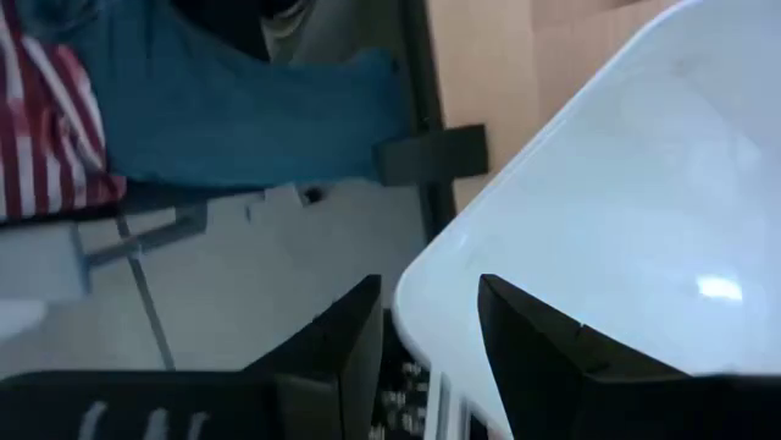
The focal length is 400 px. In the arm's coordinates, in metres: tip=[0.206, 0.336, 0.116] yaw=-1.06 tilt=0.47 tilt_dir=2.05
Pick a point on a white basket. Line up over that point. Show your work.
White basket: pixel (635, 209)
Spot straight below the gripper: (508, 197)
Error right in the image: about 0.056 m
Error up in the image: about 0.001 m
Image right, in the arm's axes = (cos(yaw), sin(yaw)) = (cos(-1.06), sin(-1.06)) = (0.489, -0.872)
Image up, in the arm's axes = (-sin(yaw), cos(yaw)) = (0.872, 0.489)
Move = error right * image right + error up * image up = 0.056 * (0.489, -0.872) + 0.001 * (0.872, 0.489) = (0.028, -0.048) m
Target = tip + move = (0.206, 0.336) + (0.028, -0.048) = (0.234, 0.288) m
Length of the move = sqrt(0.028^2 + (-0.048)^2) = 0.056 m
Lined up to begin with (within 0.02 m)? 0.056 >= 0.02, so no
